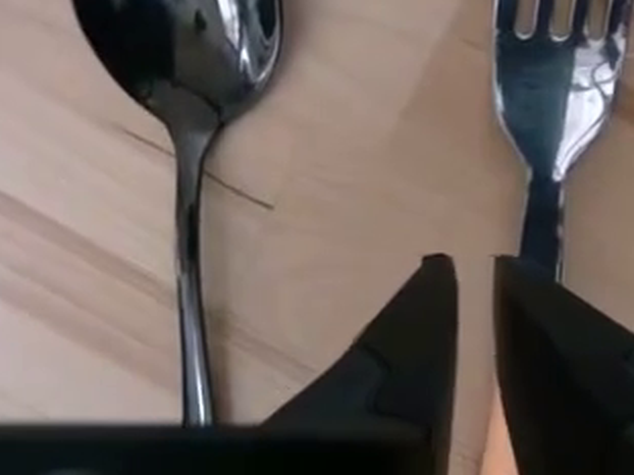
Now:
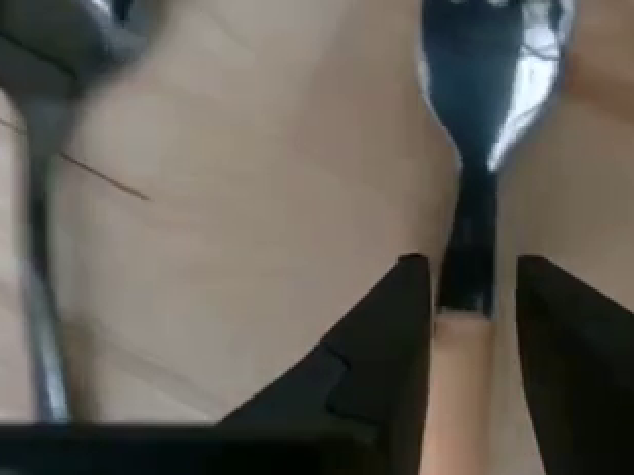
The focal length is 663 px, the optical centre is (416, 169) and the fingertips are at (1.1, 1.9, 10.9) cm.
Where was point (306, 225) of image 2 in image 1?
[403, 229]
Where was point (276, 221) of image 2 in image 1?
[378, 227]
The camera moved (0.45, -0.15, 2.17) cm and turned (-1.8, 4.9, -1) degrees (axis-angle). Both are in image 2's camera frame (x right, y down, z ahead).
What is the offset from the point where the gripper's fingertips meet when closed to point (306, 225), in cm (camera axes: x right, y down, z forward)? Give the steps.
Same point in image 1: (403, 229)
Lens distortion: small
With the camera's turn undone = (403, 229) rotated by (1.8, -4.9, 1) degrees = (345, 208)
Shift in x = 345 - 306 = 39 px
Pixels from centre = 345 - 416 = -71 px
Depth = (focal length · move right - pixels from centre · move ahead) / shift = (663 · 0.45 - (-71) · 2.17) / 39 = (298.35 - (-154.07)) / 39 = 452.42 / 39 = 11.6 cm
Right of the camera = (x - centre x) · depth / focal length = (306 - 416) · 11.6 / 663 = -1.9 cm
Down from the camera = (y - centre y) · depth / focal length = (225 - 169) · 11.6 / 663 = 1.0 cm
From the fingertips = (right, down, depth) - fingertips = (-1.9, 1.0, 11.6) - (1.1, 1.9, 10.9) = (-3.0, -0.9, 0.7) cm
Would the fingertips close on that exact spot? maybe
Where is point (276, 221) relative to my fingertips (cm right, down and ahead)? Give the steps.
Same point in image 1: (378, 227)
Lens distortion: small
With the camera's turn undone = (378, 227) rotated by (1.8, -4.9, 1) degrees = (320, 205)
Shift in x = 320 - 276 = 44 px
Pixels from centre = 320 - 416 = -96 px
Depth = (focal length · move right - pixels from centre · move ahead) / shift = (663 · 0.45 - (-96) · 2.17) / 44 = (298.35 - (-208.32)) / 44 = 506.67 / 44 = 11.5 cm
Right of the camera = (x - centre x) · depth / focal length = (276 - 416) · 11.5 / 663 = -2.4 cm
Down from the camera = (y - centre y) · depth / focal length = (221 - 169) · 11.5 / 663 = 0.9 cm
From the fingertips = (right, down, depth) - fingertips = (-2.4, 0.9, 11.5) - (1.1, 1.9, 10.9) = (-3.5, -1.0, 0.6) cm
Would the fingertips close on that exact spot? maybe
